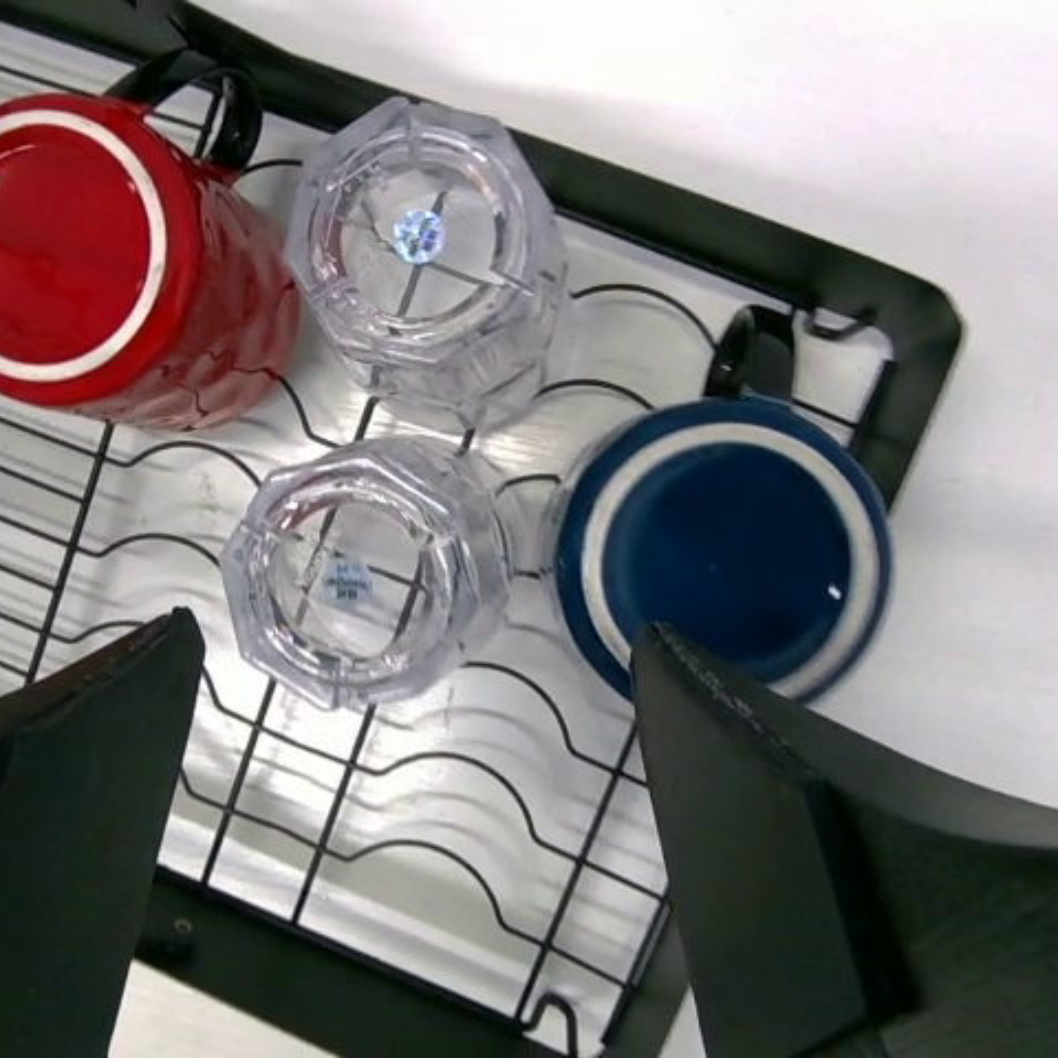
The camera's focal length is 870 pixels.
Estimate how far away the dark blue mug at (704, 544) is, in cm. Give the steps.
Real size ≈ 7.9 cm
Edges: (556, 541), (889, 549)
Size in pixels = sqrt((889 - 556)^2 + (549 - 541)^2) = 333 px
Distance from the camera = focal length * real size / size in pixels = 870 * 7.9 / 333 = 20.6 cm
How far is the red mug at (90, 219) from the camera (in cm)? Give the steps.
Real size ≈ 8.9 cm
Edges: (63, 93), (134, 425)
Size in pixels = sqrt((134 - 63)^2 + (425 - 93)^2) = 340 px
Distance from the camera = focal length * real size / size in pixels = 870 * 8.9 / 340 = 22.8 cm
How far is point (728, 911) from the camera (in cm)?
9.9
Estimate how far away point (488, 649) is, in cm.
30.7
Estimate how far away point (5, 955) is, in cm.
8.6
